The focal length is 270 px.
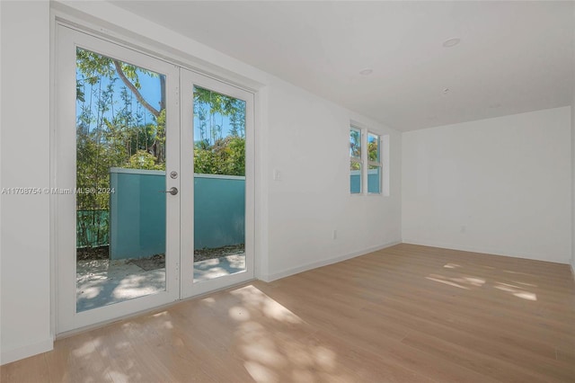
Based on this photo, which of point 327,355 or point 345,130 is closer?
point 327,355

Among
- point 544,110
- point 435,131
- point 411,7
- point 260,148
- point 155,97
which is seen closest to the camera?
point 411,7

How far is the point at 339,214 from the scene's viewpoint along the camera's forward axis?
431 centimetres

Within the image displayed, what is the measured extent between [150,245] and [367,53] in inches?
111

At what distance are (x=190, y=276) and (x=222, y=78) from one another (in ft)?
6.91

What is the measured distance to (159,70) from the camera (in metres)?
2.53

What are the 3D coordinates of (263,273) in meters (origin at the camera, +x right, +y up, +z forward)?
(-0.29, -0.98, 3.28)

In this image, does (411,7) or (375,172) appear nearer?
(411,7)

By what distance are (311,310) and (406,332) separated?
0.78 m

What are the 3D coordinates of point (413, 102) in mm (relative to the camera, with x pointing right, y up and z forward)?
(1950, 1367, 4227)

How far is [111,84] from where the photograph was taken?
7.44 feet

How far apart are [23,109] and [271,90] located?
90.5 inches

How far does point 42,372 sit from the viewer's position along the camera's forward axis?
155cm

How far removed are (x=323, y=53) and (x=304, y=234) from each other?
2195 mm

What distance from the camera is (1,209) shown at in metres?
1.63

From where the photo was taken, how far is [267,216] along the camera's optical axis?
3.25 metres

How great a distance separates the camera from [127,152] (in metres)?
2.34

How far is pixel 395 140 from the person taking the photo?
5898mm

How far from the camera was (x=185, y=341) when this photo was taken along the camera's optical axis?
191 centimetres

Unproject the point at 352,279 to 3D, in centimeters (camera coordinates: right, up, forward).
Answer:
(80, -108, 338)

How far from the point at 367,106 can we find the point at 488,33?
82.3 inches

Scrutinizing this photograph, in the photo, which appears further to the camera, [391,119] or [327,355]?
[391,119]

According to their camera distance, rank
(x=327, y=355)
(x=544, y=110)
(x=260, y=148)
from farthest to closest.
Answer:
(x=544, y=110) > (x=260, y=148) > (x=327, y=355)
